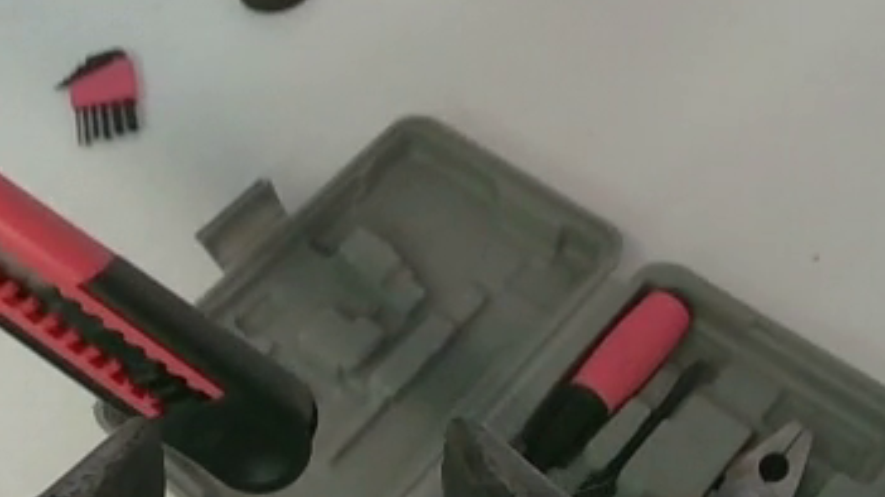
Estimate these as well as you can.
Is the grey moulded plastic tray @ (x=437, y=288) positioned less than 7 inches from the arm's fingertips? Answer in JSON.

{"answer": false}

